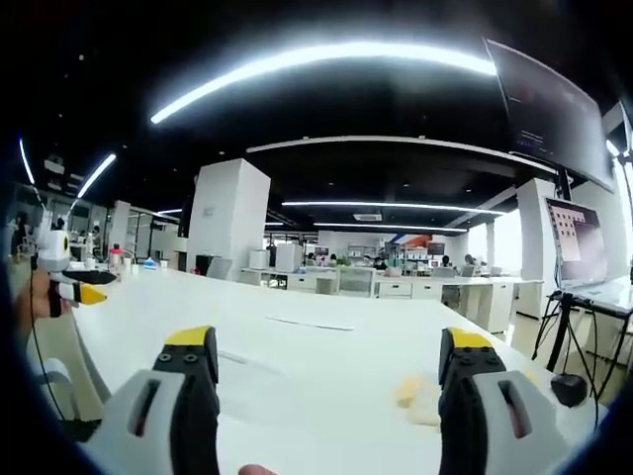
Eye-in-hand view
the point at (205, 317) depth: 0.558 m
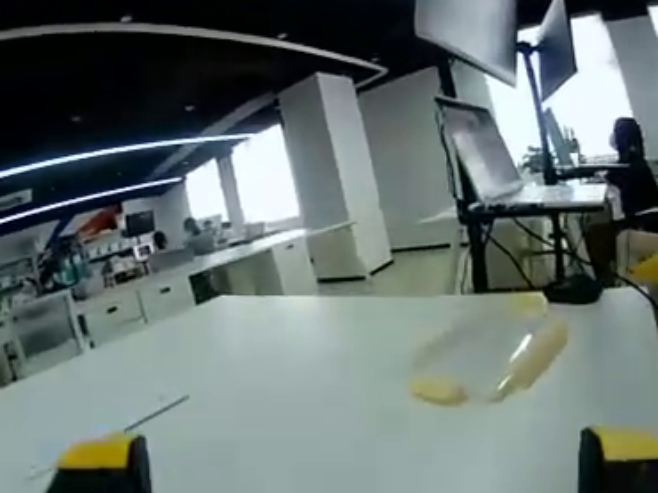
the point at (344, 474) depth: 0.276 m
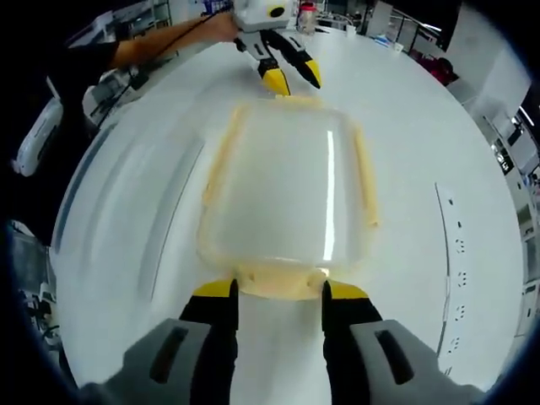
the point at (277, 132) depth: 0.192 m
